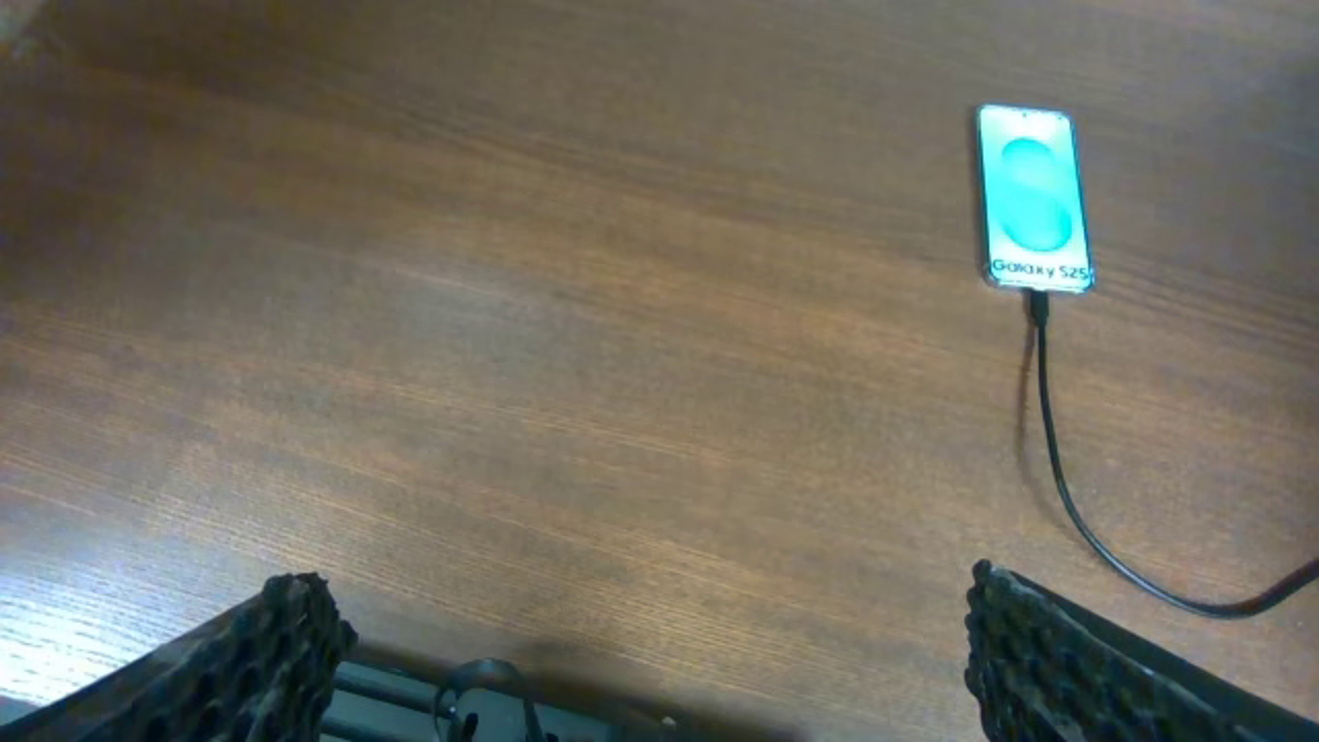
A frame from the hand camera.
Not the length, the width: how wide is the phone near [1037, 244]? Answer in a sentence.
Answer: I'd put it at 7.1 centimetres.
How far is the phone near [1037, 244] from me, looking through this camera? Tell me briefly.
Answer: 45.4 centimetres from the camera.
